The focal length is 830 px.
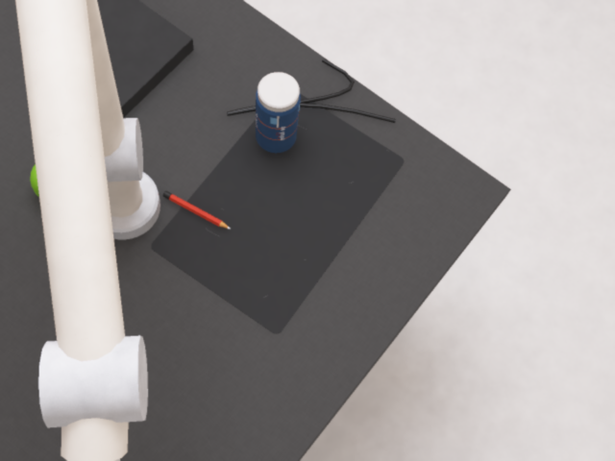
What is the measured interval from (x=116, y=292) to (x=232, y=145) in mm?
562

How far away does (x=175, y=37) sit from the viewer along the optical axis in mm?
1337

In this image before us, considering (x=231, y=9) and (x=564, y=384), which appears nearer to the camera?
(x=231, y=9)

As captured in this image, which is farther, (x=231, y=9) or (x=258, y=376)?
(x=231, y=9)

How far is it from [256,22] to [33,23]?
2.291 feet

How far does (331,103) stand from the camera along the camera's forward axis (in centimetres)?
134.6

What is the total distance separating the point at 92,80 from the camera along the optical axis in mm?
768

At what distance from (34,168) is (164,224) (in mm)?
205

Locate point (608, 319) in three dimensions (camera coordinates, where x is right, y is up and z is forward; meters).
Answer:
(0.691, -0.204, 1.900)

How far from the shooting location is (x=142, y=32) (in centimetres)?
133.7

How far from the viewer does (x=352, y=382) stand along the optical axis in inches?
46.15

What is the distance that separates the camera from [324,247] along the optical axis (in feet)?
4.091

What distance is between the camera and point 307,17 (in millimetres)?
2170

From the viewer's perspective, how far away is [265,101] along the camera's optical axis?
1.177m

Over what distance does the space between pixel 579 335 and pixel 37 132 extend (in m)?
1.459

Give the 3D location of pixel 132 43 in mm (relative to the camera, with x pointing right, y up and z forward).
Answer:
(-281, 300, 1328)

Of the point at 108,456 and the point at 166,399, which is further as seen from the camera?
the point at 166,399
